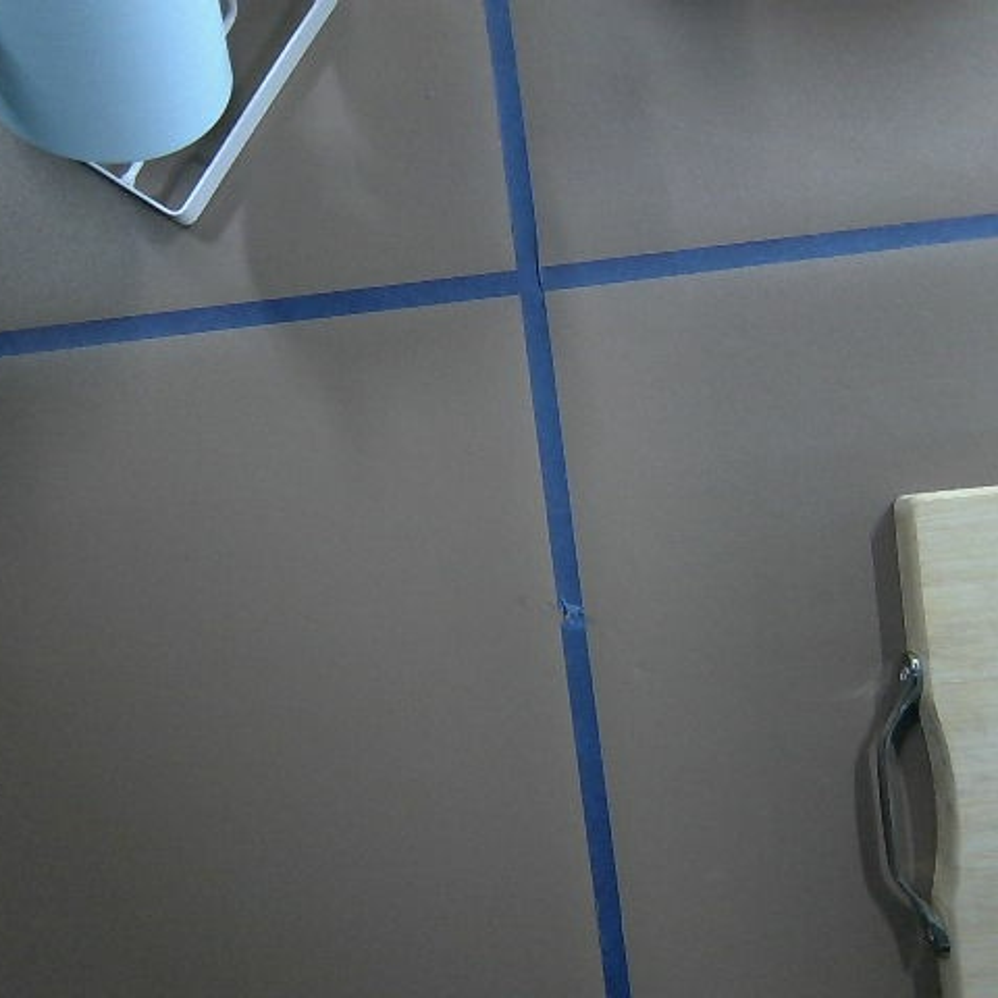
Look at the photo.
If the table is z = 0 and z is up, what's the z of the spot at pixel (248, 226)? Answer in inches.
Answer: 0.0 inches
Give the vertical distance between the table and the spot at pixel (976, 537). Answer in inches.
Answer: 0.6 inches
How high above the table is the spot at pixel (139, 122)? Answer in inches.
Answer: 4.1 inches
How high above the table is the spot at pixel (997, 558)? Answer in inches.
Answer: 0.6 inches
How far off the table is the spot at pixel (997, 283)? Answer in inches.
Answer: 0.0 inches
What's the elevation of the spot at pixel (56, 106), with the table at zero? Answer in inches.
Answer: 4.4 inches
